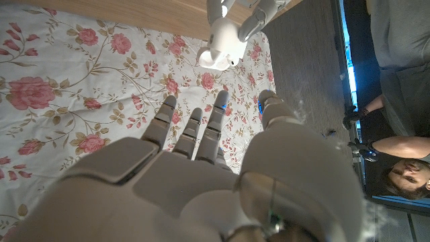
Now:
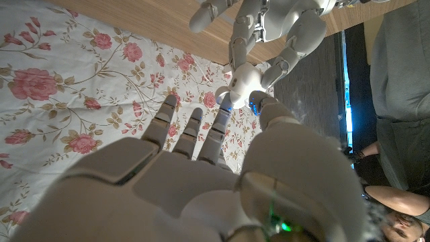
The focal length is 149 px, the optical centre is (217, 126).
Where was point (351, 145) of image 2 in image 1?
[355, 104]
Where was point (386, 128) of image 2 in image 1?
[391, 78]
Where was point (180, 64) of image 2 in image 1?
[171, 48]
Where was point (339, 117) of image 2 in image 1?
[341, 77]
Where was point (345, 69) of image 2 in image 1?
[344, 25]
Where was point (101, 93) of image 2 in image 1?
[98, 91]
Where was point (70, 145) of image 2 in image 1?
[80, 147]
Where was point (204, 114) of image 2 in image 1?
[204, 97]
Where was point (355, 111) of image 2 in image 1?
[357, 70]
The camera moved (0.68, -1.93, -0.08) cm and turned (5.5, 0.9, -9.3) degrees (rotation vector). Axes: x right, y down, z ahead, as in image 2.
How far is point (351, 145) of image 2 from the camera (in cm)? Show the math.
In image 1: (355, 104)
Lens distortion: small
Without the rotation = (355, 104) rotated by (-5.5, -0.9, 9.3) degrees = (351, 141)
Shift in y = 141 - 145 = -4 px, too small to triangulate
Depth ≈ 151.8 cm
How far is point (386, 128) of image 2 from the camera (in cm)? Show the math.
In image 1: (391, 78)
Lens distortion: small
Without the rotation = (391, 78) rotated by (-5.5, -0.9, 9.3) degrees = (387, 121)
Shift in y = 121 - 128 = -7 px, too small to triangulate
Depth ≈ 122.0 cm
